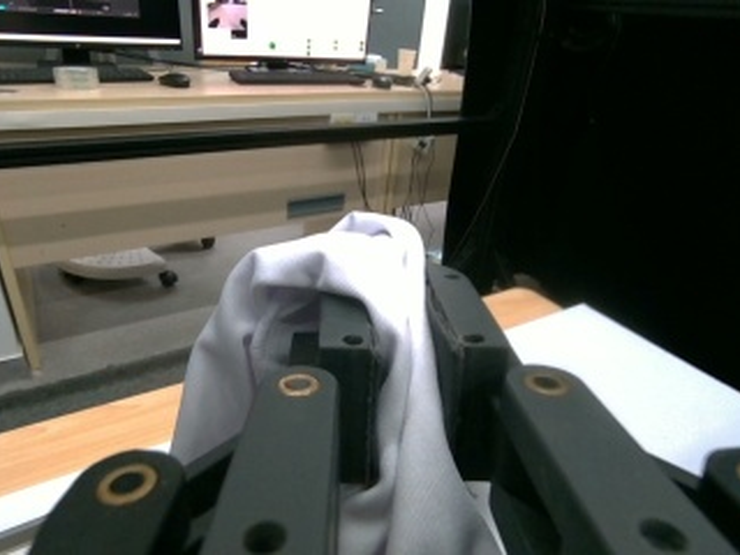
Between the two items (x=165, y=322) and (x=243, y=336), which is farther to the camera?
(x=165, y=322)

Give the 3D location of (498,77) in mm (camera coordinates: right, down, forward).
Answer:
(365, -572, 1456)

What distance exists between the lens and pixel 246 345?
114 mm

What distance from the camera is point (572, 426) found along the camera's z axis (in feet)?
0.21

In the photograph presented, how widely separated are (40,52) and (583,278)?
180.2 centimetres

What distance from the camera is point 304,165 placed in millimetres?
1563

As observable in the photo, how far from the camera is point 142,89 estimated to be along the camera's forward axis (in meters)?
1.29

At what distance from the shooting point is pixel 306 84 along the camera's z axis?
161.4cm

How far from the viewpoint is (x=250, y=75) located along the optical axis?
1571mm

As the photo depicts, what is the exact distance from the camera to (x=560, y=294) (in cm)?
166.0

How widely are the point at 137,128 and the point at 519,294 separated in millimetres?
998

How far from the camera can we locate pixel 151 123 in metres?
1.23

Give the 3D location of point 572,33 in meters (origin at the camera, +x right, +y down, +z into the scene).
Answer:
(0.555, -0.672, 1.412)

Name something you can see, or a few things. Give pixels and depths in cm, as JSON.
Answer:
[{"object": "white cloth", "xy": [248, 331], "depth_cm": 11.3}]

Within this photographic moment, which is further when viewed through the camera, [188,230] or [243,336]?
[188,230]

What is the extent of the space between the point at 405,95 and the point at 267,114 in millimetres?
496

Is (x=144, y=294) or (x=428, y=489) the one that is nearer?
(x=428, y=489)
